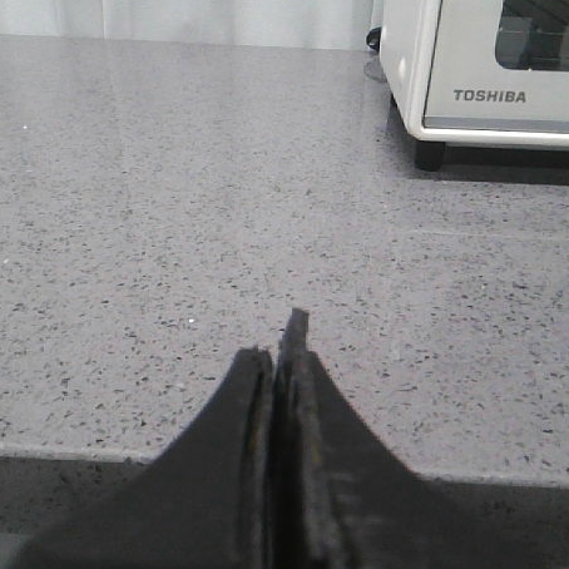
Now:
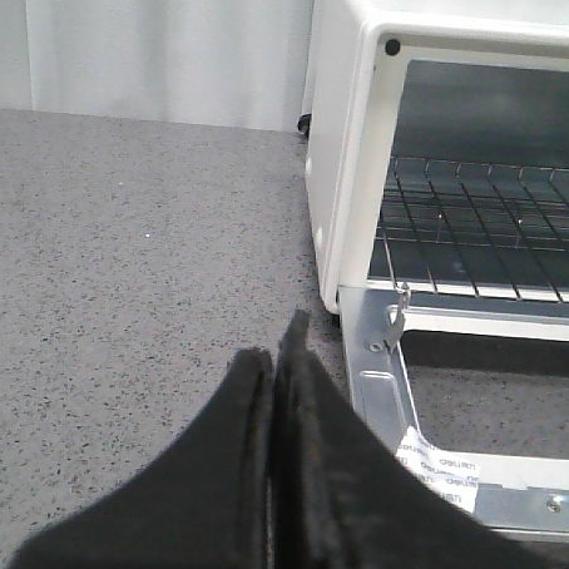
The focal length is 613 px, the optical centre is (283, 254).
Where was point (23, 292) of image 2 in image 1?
[101, 148]
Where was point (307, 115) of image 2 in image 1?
[377, 28]
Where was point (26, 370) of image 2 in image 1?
[108, 195]
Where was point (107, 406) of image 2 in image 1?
[188, 219]
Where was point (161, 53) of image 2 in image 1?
out of view
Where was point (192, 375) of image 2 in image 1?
[273, 200]
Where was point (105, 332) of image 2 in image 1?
[183, 173]
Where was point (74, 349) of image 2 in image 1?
[153, 182]
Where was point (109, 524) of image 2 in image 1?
on the gripper
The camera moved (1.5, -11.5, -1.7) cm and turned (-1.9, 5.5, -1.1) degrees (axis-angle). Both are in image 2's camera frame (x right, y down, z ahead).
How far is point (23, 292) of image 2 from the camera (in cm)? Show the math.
Same point in image 1: (101, 148)
Lens distortion: small
With the camera's turn undone = (101, 148) rotated by (1.9, -5.5, 1.1) degrees = (36, 119)
Parallax in y = 119 - 292 = -173 px
Pixels from centre = 119 - 254 = -135 px
Depth = (focal length * move down - pixels from centre * move ahead) / parallax = (613 * (-11.5) - (-135) * (-1.7)) / (-173) = (-7049.5 - 229.5) / (-173) = -7279 / (-173) = 42.1 cm
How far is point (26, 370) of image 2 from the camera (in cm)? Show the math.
Same point in image 1: (108, 195)
Lens distortion: small
With the camera's turn undone = (108, 195) rotated by (1.9, -5.5, 1.1) degrees = (43, 168)
Parallax in y = 168 - 370 = -202 px
Pixels from centre = 168 - 254 = -86 px
Depth = (focal length * move down - pixels from centre * move ahead) / parallax = (613 * (-11.5) - (-86) * (-1.7)) / (-202) = (-7049.5 - 146.2) / (-202) = -7195.7 / (-202) = 35.6 cm
